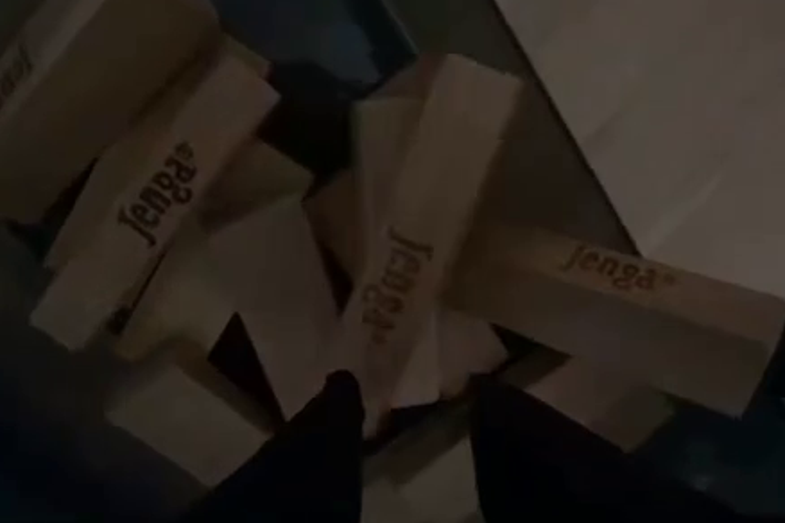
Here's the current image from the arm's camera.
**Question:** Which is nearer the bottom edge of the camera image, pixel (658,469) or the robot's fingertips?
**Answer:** pixel (658,469)

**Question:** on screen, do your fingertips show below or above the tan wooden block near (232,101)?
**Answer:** below

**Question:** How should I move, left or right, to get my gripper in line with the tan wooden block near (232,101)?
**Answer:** left

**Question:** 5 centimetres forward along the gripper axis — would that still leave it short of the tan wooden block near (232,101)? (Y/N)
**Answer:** N

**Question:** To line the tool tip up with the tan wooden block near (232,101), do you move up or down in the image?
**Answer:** up

